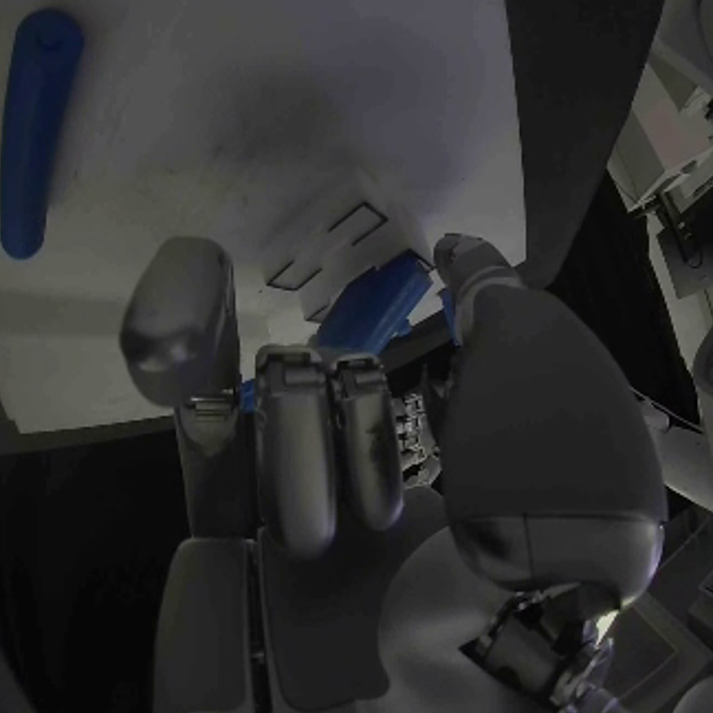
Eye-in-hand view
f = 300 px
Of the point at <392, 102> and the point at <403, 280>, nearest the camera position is the point at <392, 102>.
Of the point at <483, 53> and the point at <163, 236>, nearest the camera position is the point at <483, 53>.
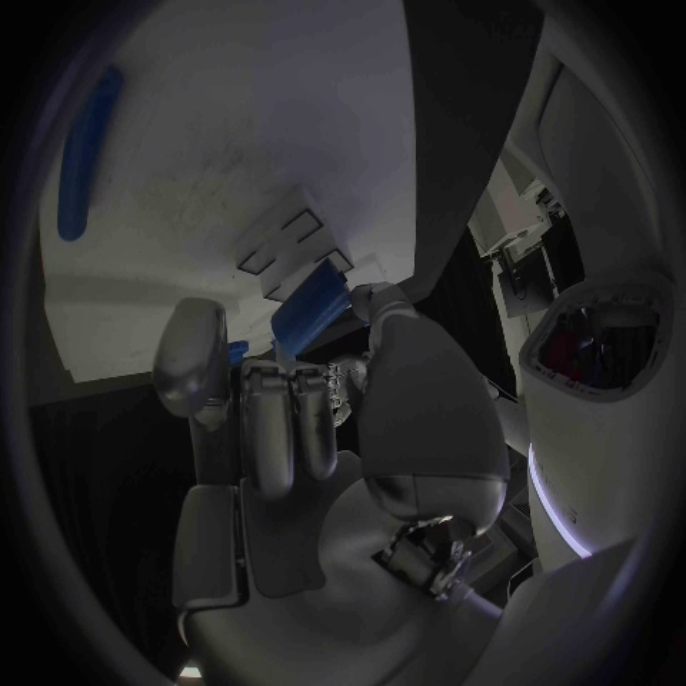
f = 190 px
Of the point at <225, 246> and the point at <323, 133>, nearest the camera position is the point at <323, 133>.
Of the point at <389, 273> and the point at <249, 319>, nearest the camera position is the point at <249, 319>.
